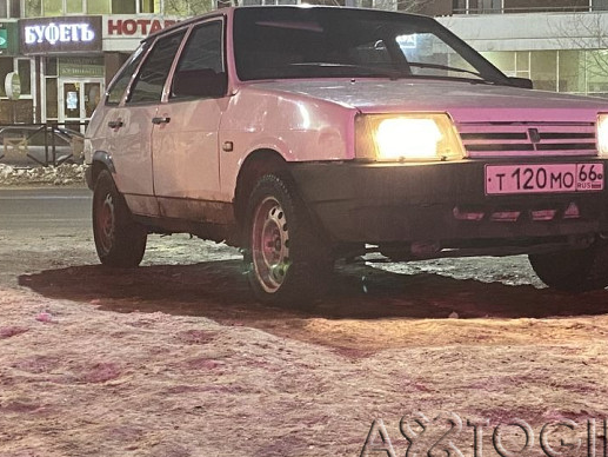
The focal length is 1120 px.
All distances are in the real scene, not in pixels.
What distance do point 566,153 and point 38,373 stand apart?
9.09 ft

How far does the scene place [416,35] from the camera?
7.23m

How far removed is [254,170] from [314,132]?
74 centimetres

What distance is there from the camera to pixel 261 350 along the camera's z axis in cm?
463

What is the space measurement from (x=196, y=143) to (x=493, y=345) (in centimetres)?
252

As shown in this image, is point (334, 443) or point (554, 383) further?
point (554, 383)

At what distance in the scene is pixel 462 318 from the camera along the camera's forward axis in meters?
5.73

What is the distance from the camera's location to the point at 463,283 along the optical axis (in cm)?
735

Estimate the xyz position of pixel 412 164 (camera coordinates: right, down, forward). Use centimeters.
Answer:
(50, -30, 521)

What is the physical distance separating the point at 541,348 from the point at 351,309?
1634 mm

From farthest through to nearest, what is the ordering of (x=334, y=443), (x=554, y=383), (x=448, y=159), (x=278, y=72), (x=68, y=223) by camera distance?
(x=68, y=223) > (x=278, y=72) > (x=448, y=159) > (x=554, y=383) > (x=334, y=443)

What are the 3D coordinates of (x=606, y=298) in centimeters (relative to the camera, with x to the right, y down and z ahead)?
(176, 41, 652)

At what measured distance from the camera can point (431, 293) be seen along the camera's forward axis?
6.82 meters

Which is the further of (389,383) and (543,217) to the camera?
(543,217)

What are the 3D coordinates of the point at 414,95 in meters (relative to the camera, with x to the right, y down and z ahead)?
(0.55, -0.66, 5.59)

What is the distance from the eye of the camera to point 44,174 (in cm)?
2327

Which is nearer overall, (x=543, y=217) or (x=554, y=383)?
(x=554, y=383)

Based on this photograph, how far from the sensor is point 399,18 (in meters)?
7.22

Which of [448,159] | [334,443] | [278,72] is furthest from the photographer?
[278,72]

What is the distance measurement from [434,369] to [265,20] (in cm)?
304

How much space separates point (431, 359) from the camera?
4.45 meters

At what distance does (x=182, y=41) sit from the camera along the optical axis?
720cm

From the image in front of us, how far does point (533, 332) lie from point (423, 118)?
3.71ft
